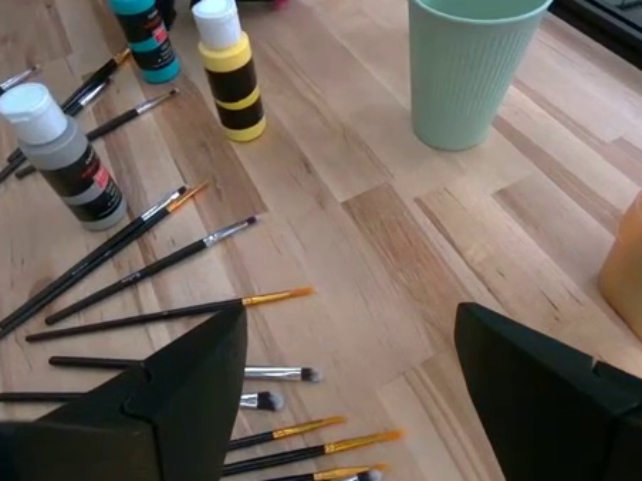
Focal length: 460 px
- Tell me the distance from the camera to pixel (84,297). Report lengths in m. Reply in plain English.
- Measured from the camera, pixel (84,297) is 0.287 m away.
- Tell me the distance from the camera to pixel (57,222). Report lengths in m. Reply in plain English.
- Measured from the camera, pixel (57,222) is 0.321 m away.
- Tell me the distance from the camera to pixel (340,176). Report lengths in m. Reply in plain English.
- Measured from the camera, pixel (340,176) is 0.329 m away.
- Tell me the distance from the camera to pixel (317,311). Report lengths in m. Reply in plain English.
- Measured from the camera, pixel (317,311) is 0.271 m away.
